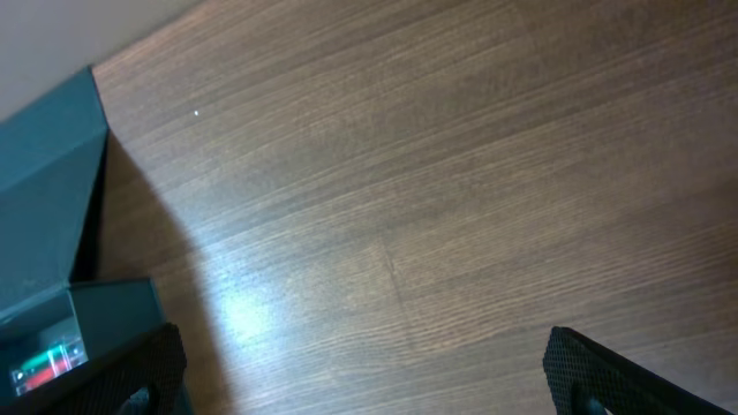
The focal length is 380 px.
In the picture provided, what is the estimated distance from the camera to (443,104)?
1.003 feet

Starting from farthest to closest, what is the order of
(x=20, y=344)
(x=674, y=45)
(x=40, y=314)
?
(x=20, y=344) > (x=40, y=314) > (x=674, y=45)

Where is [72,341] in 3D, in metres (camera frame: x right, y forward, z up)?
(-0.294, 0.371, -0.136)

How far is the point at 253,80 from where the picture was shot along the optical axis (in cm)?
35.0

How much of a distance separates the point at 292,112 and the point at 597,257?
273mm

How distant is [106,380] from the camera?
0.068 metres

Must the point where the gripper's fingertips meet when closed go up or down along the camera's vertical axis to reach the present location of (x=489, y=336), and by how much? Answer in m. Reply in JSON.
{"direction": "down", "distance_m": 0.064}

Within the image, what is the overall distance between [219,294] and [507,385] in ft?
0.833

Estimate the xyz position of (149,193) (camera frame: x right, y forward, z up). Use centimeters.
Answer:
(-21.4, 36.9, 1.3)

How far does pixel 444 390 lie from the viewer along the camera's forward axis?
0.288m

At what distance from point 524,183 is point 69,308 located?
41.7 cm

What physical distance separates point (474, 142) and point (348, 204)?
114 millimetres

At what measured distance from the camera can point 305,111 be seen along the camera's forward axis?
335 millimetres

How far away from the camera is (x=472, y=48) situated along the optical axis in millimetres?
304

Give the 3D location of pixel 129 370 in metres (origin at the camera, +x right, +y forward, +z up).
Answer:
(-0.047, 0.074, -0.033)

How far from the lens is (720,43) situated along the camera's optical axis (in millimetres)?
262

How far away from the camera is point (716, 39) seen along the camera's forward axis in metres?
0.263

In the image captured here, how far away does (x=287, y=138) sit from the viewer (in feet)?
1.106

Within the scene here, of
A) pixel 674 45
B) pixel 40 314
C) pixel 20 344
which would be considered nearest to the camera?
pixel 674 45

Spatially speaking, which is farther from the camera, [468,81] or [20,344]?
[20,344]

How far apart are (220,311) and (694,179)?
38.9 centimetres

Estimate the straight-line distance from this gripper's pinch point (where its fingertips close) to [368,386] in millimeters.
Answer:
236

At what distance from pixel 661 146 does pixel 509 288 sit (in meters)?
0.149

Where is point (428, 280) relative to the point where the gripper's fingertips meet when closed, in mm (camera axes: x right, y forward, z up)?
(50, 203, -24)

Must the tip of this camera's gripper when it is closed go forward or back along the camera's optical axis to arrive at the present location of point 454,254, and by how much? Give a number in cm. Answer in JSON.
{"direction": "forward", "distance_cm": 20.0}

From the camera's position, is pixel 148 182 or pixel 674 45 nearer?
pixel 674 45

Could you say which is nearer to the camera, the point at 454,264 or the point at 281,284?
the point at 454,264
